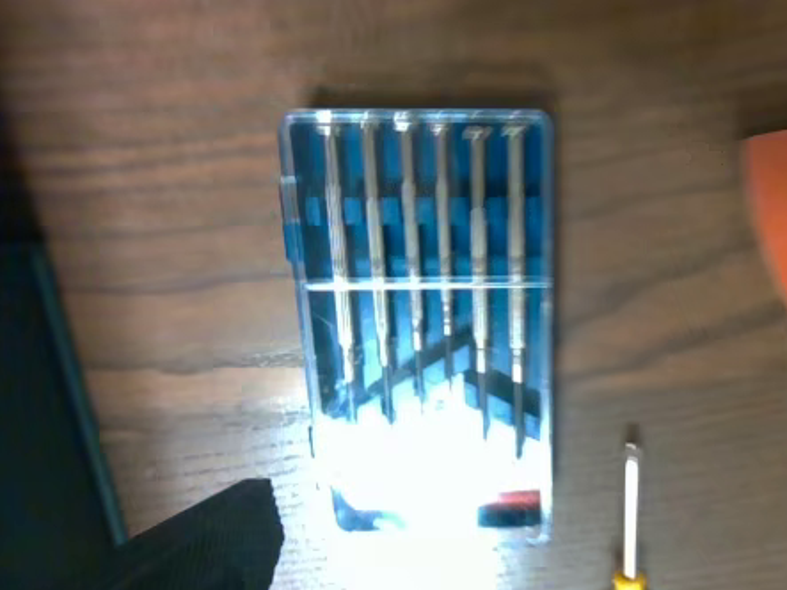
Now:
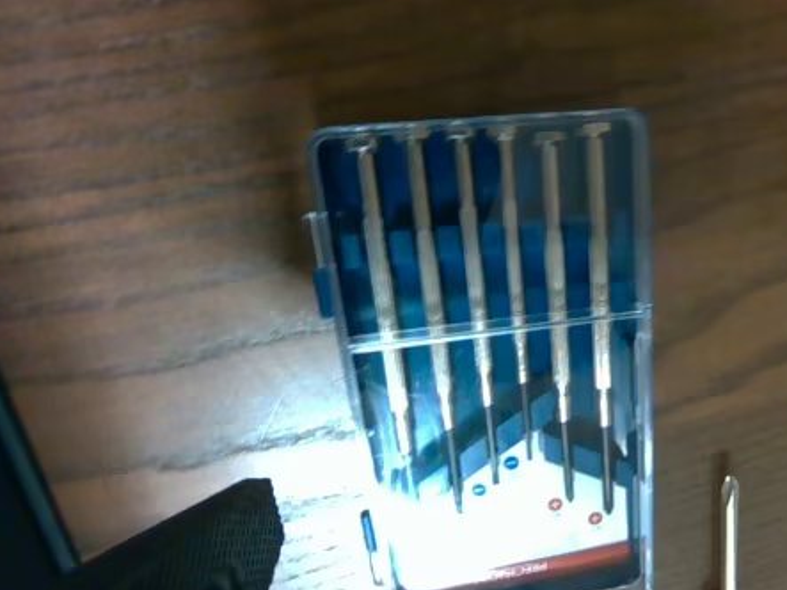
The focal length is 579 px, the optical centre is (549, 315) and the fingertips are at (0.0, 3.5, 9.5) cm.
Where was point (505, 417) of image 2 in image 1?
[431, 361]
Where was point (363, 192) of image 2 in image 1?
[327, 165]
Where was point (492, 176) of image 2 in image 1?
[430, 161]
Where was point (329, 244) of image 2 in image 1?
[295, 203]
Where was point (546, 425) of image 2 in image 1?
[465, 373]
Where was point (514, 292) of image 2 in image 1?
[443, 256]
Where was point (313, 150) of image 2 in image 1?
[285, 129]
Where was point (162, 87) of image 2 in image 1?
[189, 75]
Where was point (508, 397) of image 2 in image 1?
[435, 344]
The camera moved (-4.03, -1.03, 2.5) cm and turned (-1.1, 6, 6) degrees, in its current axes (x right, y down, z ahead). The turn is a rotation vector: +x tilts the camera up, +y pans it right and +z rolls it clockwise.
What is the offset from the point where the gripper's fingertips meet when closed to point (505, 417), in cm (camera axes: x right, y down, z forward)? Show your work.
Same point in image 1: (431, 361)
Lens distortion: small
Without the rotation = (431, 361) rotated by (1.1, -6, -6) degrees = (372, 367)
Parallax in x = 372 - 505 = -133 px
Pixels from centre = 372 - 549 = -177 px
Depth = (focal length * move right - pixels from centre * move ahead) / parallax = (579 * (-4.03) - (-177) * 2.5) / (-133) = (-2333.37 - (-442.5)) / (-133) = -1890.87 / (-133) = 14.2 cm
Right of the camera = (x - centre x) * depth / focal length = (505 - 549) * 14.2 / 579 = -1.1 cm
Down from the camera = (y - centre y) * depth / focal length = (417 - 315) * 14.2 / 579 = 2.5 cm
From the fingertips = (right, down, depth) - fingertips = (-1.1, 2.5, 14.2) - (0.0, 3.5, 9.5) = (-1.1, -1.0, 4.7) cm
Between the fingers? no
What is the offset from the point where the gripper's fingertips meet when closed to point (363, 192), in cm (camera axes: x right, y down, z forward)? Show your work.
Same point in image 1: (327, 165)
Lens distortion: small
Without the rotation = (327, 165) rotated by (1.1, -6, -6) degrees = (237, 174)
Parallax in x = 237 - 363 = -126 px
Pixels from centre = 237 - 549 = -312 px
Depth = (focal length * move right - pixels from centre * move ahead) / parallax = (579 * (-4.03) - (-312) * 2.5) / (-126) = (-2333.37 - (-780)) / (-126) = -1553.37 / (-126) = 12.3 cm
Right of the camera = (x - centre x) * depth / focal length = (363 - 549) * 12.3 / 579 = -4.0 cm
Down from the camera = (y - centre y) * depth / focal length = (192 - 315) * 12.3 / 579 = -2.6 cm
From the fingertips = (right, down, depth) - fingertips = (-4.0, -2.6, 12.3) - (0.0, 3.5, 9.5) = (-4.0, -6.1, 2.8) cm
Between the fingers? no
